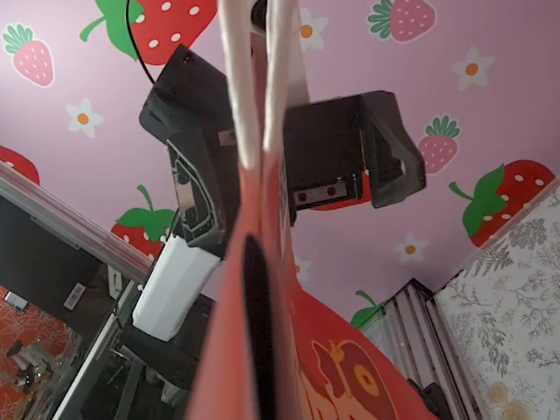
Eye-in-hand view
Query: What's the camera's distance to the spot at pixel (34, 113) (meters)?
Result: Depth: 0.792 m.
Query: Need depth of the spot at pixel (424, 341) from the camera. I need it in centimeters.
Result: Maybe 84.4 cm.
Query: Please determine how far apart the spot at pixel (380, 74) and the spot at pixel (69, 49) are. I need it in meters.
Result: Close to 0.482 m.
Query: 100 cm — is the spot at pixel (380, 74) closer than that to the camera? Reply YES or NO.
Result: YES
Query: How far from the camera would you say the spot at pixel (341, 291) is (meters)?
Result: Somewhere near 0.964 m.
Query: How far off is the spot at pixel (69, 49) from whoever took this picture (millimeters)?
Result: Its depth is about 742 mm.
